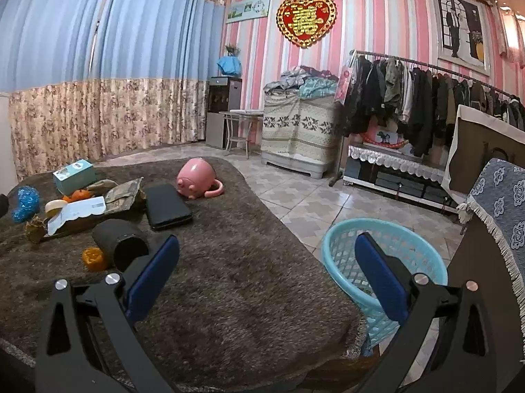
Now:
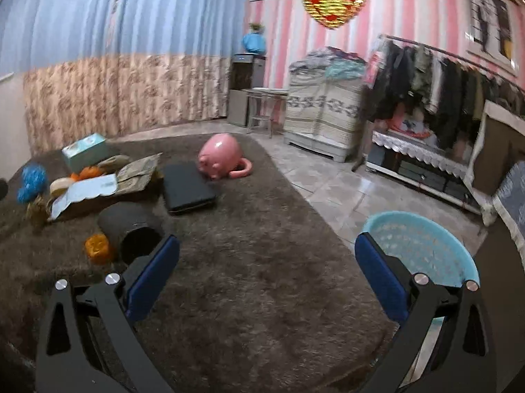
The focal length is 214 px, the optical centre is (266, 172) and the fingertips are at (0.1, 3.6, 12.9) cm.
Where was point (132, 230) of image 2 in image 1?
[123, 239]
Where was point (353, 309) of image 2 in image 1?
[314, 303]
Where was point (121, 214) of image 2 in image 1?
[112, 228]
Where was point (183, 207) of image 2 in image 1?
[164, 223]
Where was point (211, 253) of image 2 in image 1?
[189, 260]
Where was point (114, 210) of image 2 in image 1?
[105, 225]
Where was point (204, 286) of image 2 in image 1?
[183, 286]
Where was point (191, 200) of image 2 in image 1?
[171, 217]
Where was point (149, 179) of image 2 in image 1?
[133, 200]
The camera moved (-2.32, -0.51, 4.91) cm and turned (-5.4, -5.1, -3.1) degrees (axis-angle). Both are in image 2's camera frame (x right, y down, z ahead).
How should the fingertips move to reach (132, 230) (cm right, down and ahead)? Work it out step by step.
In image 1: (123, 239)
Lens distortion: too large to triangulate
Depth by eye ≈ 17.2 cm
Right of the camera ≈ -13.0 cm
Down from the camera ≈ 5.7 cm
From the fingertips = (right, down, depth) − fingertips = (-13.0, 5.7, 17.2) − (0.1, 3.6, 12.9) = (-13.1, 2.1, 4.3) cm
Between the fingers? no
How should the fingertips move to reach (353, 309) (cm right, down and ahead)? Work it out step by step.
In image 1: (314, 303)
Lens distortion: too large to triangulate
Depth by eye ≈ 18.2 cm
Right of the camera ≈ 9.5 cm
Down from the camera ≈ 15.0 cm
From the fingertips = (right, down, depth) − fingertips = (9.5, 15.0, 18.2) − (0.1, 3.6, 12.9) = (9.4, 11.4, 5.3) cm
Between the fingers? no
